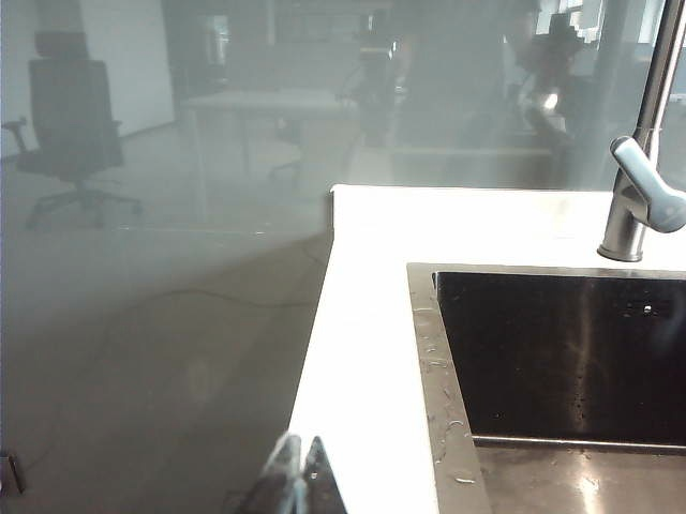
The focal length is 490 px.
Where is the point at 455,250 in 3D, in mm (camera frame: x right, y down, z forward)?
(123, -10, 582)

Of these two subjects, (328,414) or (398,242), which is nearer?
(328,414)

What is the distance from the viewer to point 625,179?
0.510 metres

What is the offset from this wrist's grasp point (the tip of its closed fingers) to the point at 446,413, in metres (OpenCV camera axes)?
(0.066, 0.055, 0.197)

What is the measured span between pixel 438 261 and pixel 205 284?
1.111ft

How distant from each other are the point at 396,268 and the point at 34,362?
591 mm

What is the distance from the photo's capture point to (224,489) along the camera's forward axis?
82.3 centimetres

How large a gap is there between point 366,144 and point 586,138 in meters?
0.273

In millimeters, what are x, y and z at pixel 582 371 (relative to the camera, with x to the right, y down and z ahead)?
(253, 124, 537)

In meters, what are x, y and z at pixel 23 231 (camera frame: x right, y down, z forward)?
(-0.450, -0.036, 0.668)

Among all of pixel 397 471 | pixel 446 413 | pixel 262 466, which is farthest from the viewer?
pixel 262 466

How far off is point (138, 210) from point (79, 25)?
22.8 cm

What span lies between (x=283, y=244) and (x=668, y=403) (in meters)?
0.496

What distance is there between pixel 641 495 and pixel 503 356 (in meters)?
0.189

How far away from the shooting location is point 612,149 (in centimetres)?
47.1

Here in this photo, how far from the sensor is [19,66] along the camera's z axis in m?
0.592

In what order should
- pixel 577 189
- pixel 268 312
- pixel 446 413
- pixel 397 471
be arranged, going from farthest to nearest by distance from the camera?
pixel 268 312 → pixel 577 189 → pixel 446 413 → pixel 397 471

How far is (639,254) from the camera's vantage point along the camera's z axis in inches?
21.79

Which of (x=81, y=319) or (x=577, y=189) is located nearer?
(x=577, y=189)

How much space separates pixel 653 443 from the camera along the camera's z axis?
1.822 ft

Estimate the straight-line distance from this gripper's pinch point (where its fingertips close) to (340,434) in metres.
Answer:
0.193

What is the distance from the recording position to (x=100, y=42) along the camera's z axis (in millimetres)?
581

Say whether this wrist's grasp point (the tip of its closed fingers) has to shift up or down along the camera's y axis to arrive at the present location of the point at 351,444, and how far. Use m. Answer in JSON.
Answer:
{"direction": "down", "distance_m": 0.066}

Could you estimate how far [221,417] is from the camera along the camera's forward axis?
0.770 meters

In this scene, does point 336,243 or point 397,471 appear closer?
point 397,471

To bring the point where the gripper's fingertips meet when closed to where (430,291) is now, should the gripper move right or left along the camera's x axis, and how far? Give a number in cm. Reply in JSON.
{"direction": "right", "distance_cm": 8.3}

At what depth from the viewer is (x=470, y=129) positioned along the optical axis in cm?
60.6
